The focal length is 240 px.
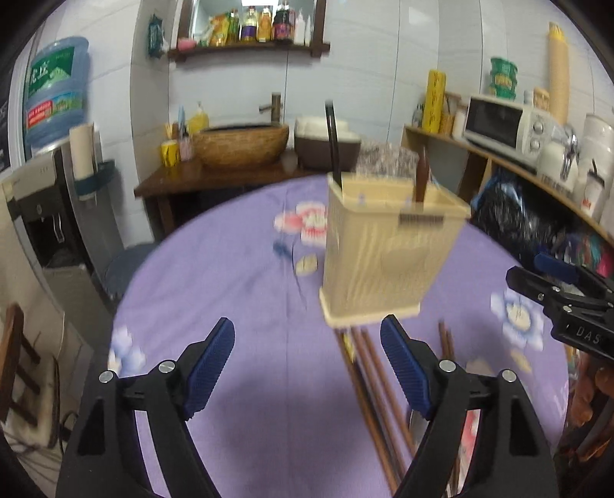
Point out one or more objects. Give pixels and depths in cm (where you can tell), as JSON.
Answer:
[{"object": "water dispenser", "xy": [46, 215]}, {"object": "beige slotted utensil holder", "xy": [388, 249], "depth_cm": 20.3}, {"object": "black bag", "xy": [514, 218]}, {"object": "woven basin", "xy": [242, 146], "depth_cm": 67.9}, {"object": "black handle", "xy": [333, 142], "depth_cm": 20.4}, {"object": "microwave", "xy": [503, 123]}]

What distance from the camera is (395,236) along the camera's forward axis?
19.4cm

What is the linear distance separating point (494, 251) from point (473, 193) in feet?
2.44

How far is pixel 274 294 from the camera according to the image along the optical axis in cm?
29.4

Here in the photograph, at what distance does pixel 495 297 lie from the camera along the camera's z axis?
1.008ft

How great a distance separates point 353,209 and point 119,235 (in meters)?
1.02

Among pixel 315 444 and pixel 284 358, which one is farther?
pixel 284 358

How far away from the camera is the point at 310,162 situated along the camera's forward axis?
73.8cm

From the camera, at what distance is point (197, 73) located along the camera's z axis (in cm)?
76.5

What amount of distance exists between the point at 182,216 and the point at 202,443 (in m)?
0.89

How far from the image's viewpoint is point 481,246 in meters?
0.43

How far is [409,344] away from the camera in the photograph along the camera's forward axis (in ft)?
0.27

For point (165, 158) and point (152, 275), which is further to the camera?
point (165, 158)

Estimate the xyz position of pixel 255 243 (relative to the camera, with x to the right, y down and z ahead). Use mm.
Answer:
(-87, -22, 380)

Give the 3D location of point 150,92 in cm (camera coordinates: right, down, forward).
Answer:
(-63.5, -66.4, 61.2)

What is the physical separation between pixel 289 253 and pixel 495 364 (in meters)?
0.35

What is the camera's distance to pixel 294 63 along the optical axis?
0.84 meters

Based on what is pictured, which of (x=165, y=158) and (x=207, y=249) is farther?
(x=165, y=158)
